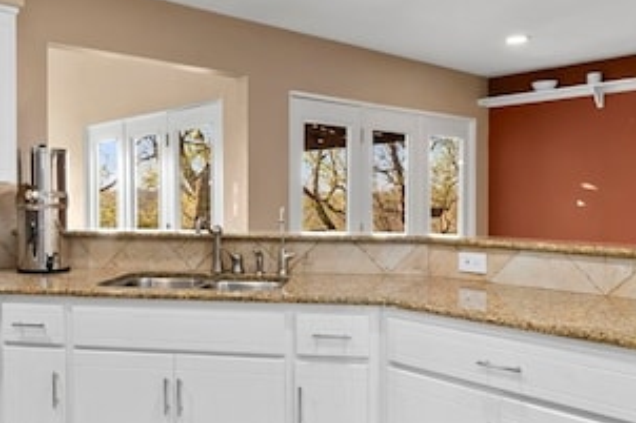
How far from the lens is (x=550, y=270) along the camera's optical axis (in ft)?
7.93

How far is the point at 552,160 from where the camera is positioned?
595cm

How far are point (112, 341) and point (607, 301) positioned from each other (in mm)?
1780

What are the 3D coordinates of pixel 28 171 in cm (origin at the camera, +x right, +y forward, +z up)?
(-144, 294, 20)

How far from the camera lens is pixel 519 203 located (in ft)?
20.4

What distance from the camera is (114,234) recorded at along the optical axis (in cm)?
313

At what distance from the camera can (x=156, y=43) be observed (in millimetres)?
3651

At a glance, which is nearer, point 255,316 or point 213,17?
point 255,316

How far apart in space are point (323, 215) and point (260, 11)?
1.71 metres

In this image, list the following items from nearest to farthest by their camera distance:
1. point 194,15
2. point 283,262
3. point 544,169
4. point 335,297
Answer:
point 335,297
point 283,262
point 194,15
point 544,169

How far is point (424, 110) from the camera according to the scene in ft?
18.6

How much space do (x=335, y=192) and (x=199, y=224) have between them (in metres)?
2.18

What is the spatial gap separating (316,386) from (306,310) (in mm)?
274

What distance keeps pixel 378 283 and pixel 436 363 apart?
1.80 feet

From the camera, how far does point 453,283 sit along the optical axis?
2563 millimetres

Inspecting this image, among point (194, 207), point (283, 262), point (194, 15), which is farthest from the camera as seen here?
point (194, 207)

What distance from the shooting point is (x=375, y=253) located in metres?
2.79

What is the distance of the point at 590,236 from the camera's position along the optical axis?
580 centimetres

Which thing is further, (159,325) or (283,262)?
(283,262)

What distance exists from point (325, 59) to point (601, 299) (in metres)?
3.07

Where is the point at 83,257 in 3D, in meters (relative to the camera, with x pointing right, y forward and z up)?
(-1.23, 3.13, -0.24)

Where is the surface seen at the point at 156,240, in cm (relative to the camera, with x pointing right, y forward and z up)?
(-83, 308, -15)

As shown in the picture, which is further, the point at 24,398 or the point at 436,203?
the point at 436,203
